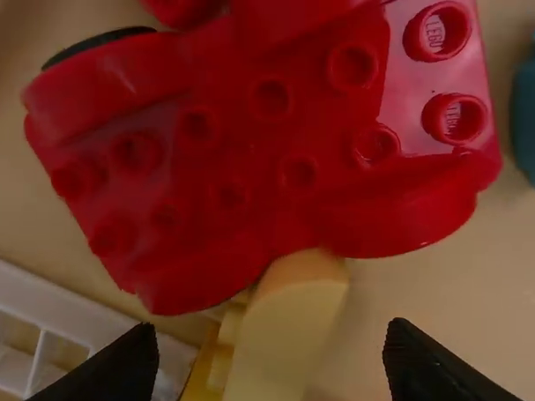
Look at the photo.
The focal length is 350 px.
the yellow block seen at (280, 352) distance (gripper tips)	0.013 m
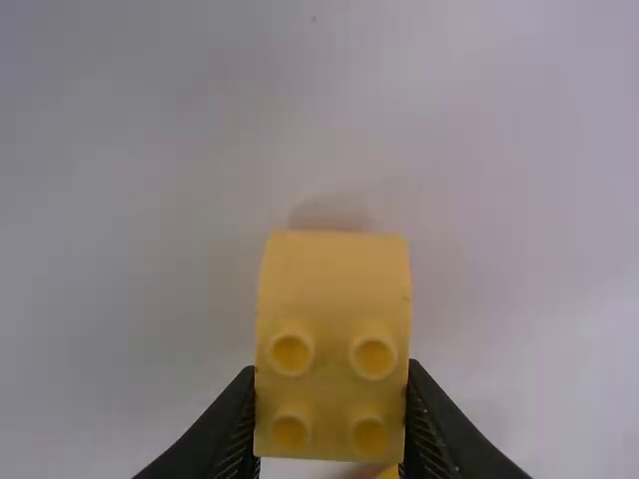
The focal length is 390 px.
the yellow block seen at (333, 289) distance (gripper tips)	0.029 m
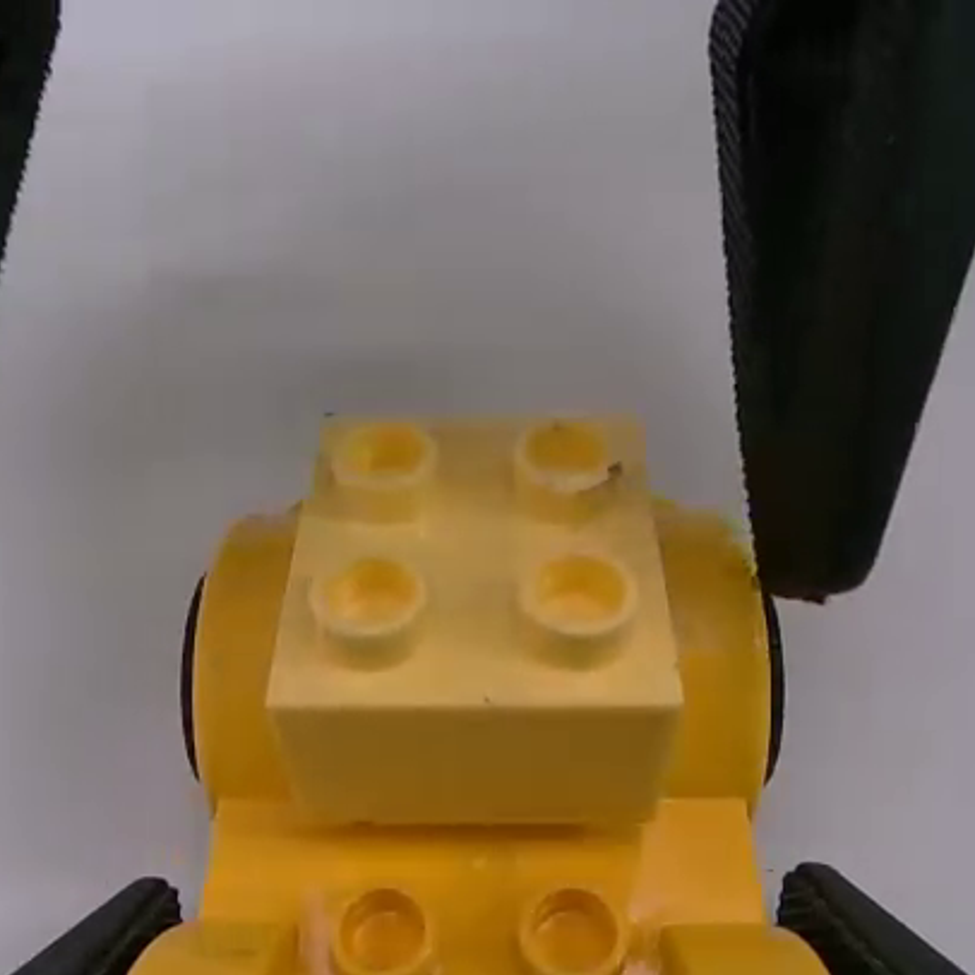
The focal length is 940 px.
the paler block seen at (474, 757) distance (gripper tips)	0.026 m
